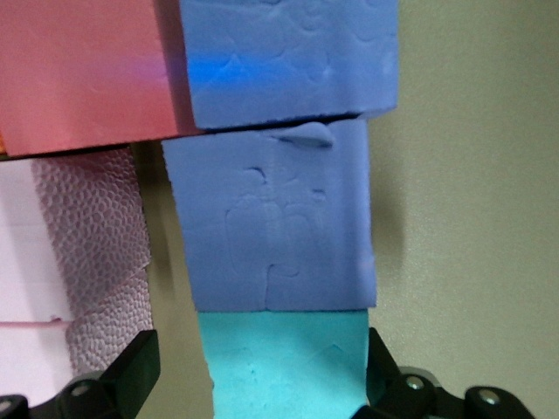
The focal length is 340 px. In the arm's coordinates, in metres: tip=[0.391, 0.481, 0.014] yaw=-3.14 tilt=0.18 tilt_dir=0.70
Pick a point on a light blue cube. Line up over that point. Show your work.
Light blue cube: at (288, 367)
Spot straight below the gripper: (259, 333)
Gap right in the picture ≈ 0.019 m
Gap up in the picture ≈ 0.016 m (measured parallel to the ground, though from here the point appears below the landing spot)
Picture right, in the arm's axes = (cos(yaw), sin(yaw)) = (cos(-3.14), sin(-3.14)) = (-1.000, -0.002)
Picture up, in the arm's axes = (-sin(yaw), cos(yaw)) = (0.002, -1.000)
Move = gap right × picture right + gap up × picture up = 0.019 × (-1.000, -0.002) + 0.016 × (0.002, -1.000) = (-0.019, -0.016) m
New position = tip + move = (0.391, 0.481) + (-0.019, -0.016) = (0.372, 0.465) m
Length of the move = √((-0.019)² + (-0.016)²) = 0.025 m
Lined up already (within 0.02 m)? 0.025 ≥ 0.02, so no
